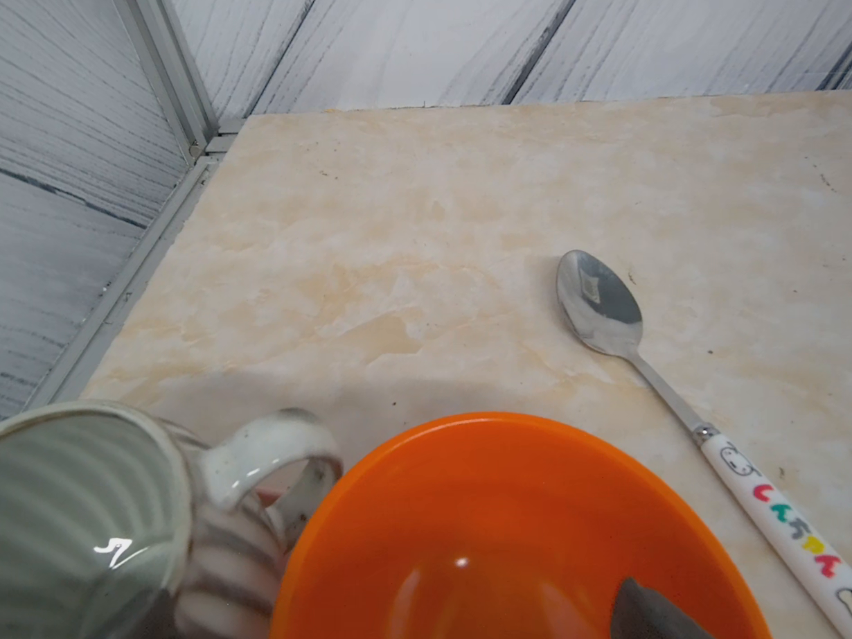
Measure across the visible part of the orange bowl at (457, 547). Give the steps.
Physical size ≈ 10.5 cm
Edge pixels: (287, 571), (738, 571)
Apparent size = 738 - 287 = 451 px
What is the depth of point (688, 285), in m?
0.239
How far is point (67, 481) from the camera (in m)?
0.135
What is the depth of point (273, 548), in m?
0.134
